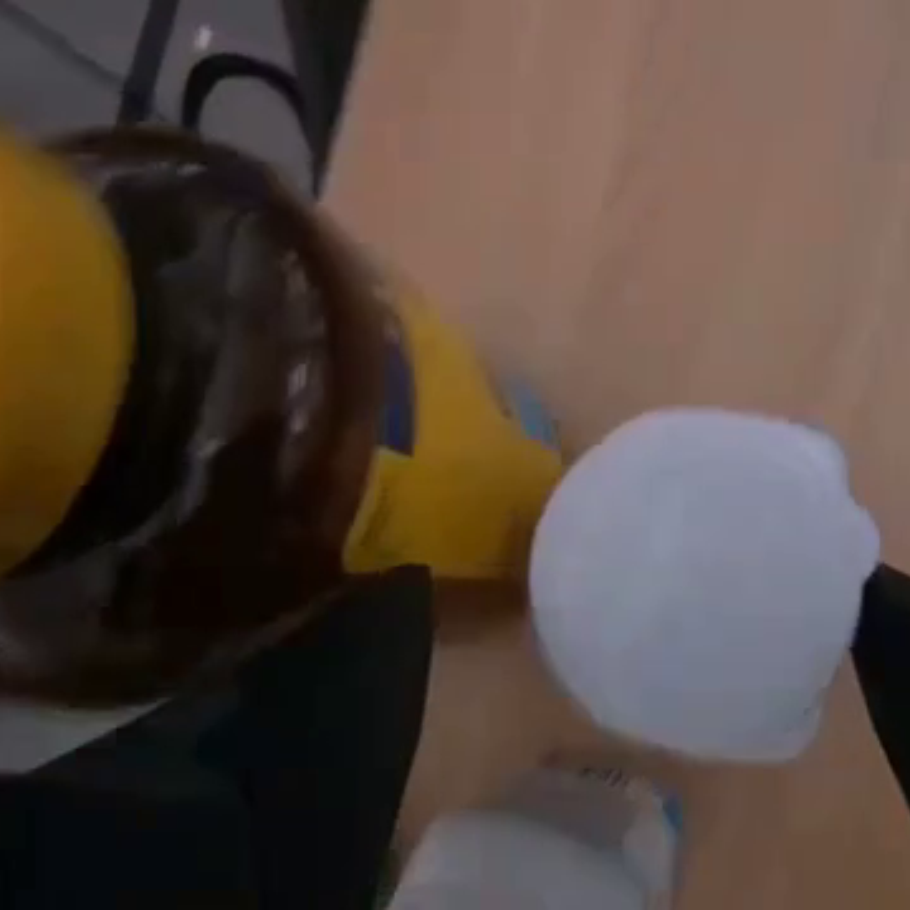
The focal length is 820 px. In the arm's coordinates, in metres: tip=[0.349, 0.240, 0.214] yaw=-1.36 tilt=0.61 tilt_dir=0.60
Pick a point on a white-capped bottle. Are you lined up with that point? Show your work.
White-capped bottle: at (701, 582)
Spot straight below the gripper: (643, 605)
Gap right in the picture: about 0.010 m
Gap up in the picture: about 0.002 m
Picture right, in the arm's axes = (cos(yaw), sin(yaw)) = (cos(-1.36), sin(-1.36)) = (0.209, -0.978)
Picture up, in the arm's axes = (-sin(yaw), cos(yaw)) = (0.978, 0.209)
Move = gap right * picture right + gap up * picture up = 0.010 * (0.209, -0.978) + 0.002 * (0.978, 0.209) = (0.004, -0.009) m
Goal = tip + move = (0.349, 0.240) + (0.004, -0.009) = (0.353, 0.231) m
Distance to move = sqrt(0.004^2 + (-0.009)^2) = 0.010 m
Lined up (within 0.02 m)? 0.010 < 0.02, so yes
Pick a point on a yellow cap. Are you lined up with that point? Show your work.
Yellow cap: at (54, 380)
Spot straight below the gripper: (643, 605)
Gap right in the picture: about -0.038 m
Gap up in the picture: about 0.016 m
Picture right, in the arm's axes = (cos(yaw), sin(yaw)) = (cos(-1.36), sin(-1.36)) = (0.209, -0.978)
Picture up, in the arm's axes = (-sin(yaw), cos(yaw)) = (0.978, 0.209)
Move = gap right * picture right + gap up * picture up = -0.038 * (0.209, -0.978) + 0.016 * (0.978, 0.209) = (0.008, 0.041) m
Goal = tip + move = (0.349, 0.240) + (0.008, 0.041) = (0.357, 0.281) m
Distance to move = sqrt(0.008^2 + 0.041^2) = 0.042 m
Lined up (within 0.02 m)? 0.042 >= 0.02, so no
